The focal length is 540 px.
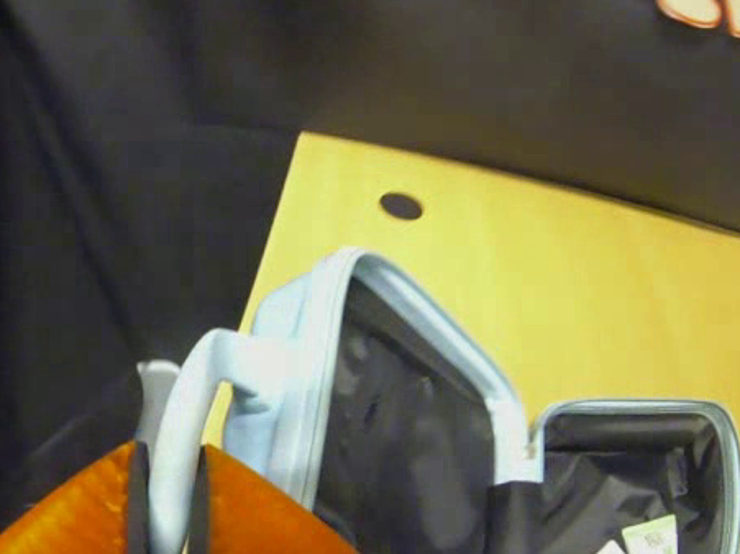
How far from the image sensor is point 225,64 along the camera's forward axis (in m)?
0.591

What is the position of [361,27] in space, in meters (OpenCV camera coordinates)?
(0.012, -0.325, 0.555)

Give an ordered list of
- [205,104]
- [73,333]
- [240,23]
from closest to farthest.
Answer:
[240,23] → [205,104] → [73,333]

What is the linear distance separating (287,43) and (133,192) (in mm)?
334

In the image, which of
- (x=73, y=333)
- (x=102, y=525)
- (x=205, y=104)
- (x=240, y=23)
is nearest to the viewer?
(x=102, y=525)

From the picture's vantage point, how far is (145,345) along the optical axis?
3.135 ft

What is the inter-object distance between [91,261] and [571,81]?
0.758 metres

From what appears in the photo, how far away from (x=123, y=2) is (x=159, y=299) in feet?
1.901

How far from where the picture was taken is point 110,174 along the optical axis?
65.5 centimetres

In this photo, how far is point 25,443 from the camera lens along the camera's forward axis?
68.3 cm

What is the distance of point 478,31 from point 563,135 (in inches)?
7.89

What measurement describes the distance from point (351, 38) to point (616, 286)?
46.4 cm

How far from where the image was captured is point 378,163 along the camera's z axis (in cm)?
69.6

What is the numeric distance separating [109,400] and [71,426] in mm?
107

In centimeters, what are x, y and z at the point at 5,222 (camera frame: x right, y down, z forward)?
(-44.5, -7.6, 53.2)

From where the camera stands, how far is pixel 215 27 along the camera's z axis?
547mm

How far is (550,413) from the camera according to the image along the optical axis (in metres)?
0.377

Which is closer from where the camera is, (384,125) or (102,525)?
(102,525)

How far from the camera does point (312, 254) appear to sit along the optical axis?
1.780 feet

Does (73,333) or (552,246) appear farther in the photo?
(73,333)

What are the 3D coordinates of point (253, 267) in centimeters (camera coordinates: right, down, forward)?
(-19.3, -1.7, 86.0)

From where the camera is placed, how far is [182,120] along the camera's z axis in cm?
63.4

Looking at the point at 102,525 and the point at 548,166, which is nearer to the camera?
the point at 102,525
